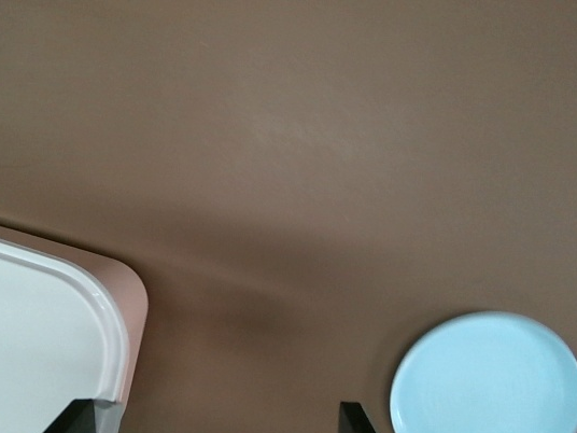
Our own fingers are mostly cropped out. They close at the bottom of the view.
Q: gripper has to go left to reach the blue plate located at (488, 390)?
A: no
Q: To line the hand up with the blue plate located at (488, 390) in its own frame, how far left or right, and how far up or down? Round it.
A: The gripper should go 26 cm right and 10 cm down.
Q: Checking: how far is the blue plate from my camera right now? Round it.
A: The depth is 42 cm.
